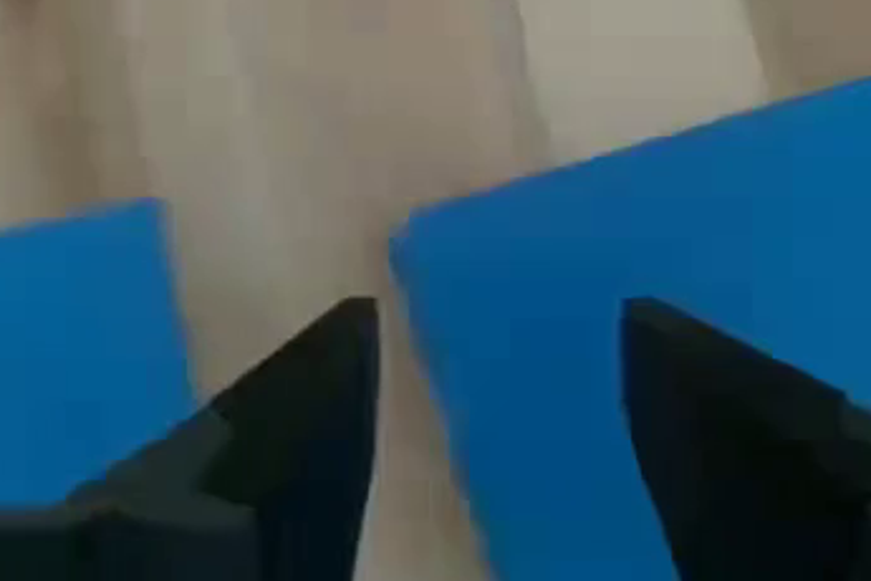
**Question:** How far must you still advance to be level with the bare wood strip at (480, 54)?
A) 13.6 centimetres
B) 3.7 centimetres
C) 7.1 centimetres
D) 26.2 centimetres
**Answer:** B

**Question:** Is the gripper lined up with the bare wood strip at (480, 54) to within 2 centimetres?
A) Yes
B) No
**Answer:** B

